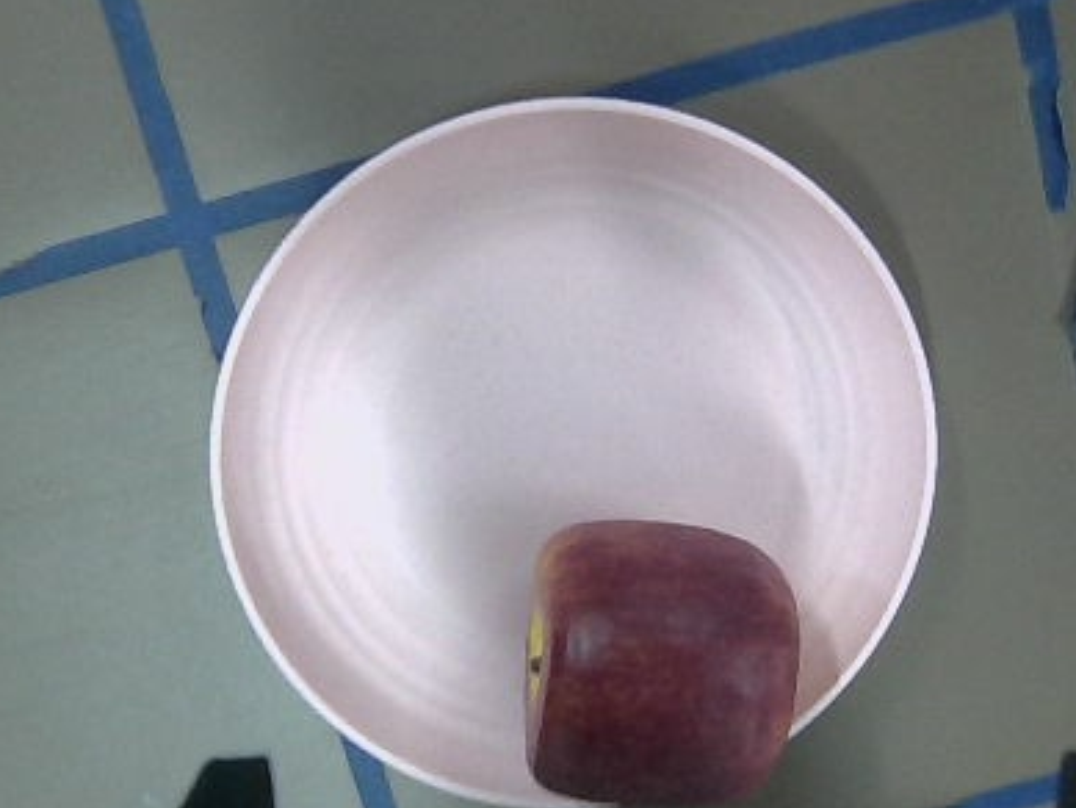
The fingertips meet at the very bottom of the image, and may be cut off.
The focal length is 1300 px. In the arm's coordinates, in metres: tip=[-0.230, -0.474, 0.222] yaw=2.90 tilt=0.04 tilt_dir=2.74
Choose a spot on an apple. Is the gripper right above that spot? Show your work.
Apple: pixel (662, 671)
Going straight down, the gripper lands at: (595, 446)
Offset right in the picture ≈ 0.012 m
Offset up in the picture ≈ -0.041 m
Picture right, in the arm's axes = (cos(yaw), sin(yaw)) = (cos(2.90), sin(2.90)) = (-0.971, 0.239)
Picture up, in the arm's axes = (-sin(yaw), cos(yaw)) = (-0.239, -0.971)
Move = offset right × picture right + offset up × picture up = 0.012 × (-0.971, 0.239) + (-0.041) × (-0.239, -0.971) = (-0.002, 0.043) m
Target = tip + move = (-0.230, -0.474) + (-0.002, 0.043) = (-0.232, -0.431) m
Distance to move = √((-0.002)² + 0.043²) = 0.043 m
Lined up (within 0.02 m)? 0.043 ≥ 0.02, so no
